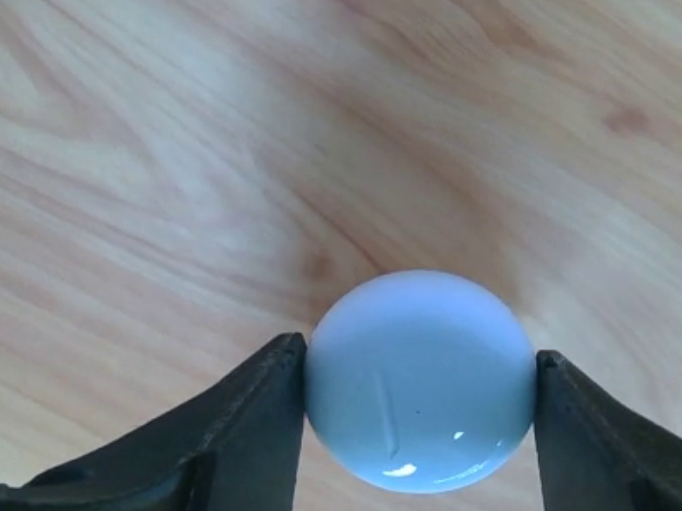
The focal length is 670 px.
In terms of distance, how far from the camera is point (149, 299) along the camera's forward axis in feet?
0.540

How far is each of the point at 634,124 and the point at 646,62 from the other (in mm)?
13

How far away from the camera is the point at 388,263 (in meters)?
0.158

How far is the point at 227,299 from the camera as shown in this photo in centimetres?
16.3

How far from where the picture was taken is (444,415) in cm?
12.7

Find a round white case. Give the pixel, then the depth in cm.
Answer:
(418,407), 12.7 cm

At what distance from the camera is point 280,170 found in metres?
0.152

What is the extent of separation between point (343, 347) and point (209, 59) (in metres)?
0.067

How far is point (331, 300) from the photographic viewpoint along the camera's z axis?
0.532 ft

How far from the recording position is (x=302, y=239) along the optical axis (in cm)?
15.7

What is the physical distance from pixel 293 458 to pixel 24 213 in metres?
0.083

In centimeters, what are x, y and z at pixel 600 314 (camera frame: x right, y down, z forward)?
(6.4, 1.5, 15.9)

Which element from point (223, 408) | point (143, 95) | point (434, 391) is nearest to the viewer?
point (223, 408)

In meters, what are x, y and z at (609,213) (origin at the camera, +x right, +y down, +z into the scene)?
(0.063, -0.010, 0.150)

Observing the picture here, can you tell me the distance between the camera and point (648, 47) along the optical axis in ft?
0.452

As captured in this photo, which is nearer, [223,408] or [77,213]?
[223,408]

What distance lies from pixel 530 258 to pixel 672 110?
0.046m
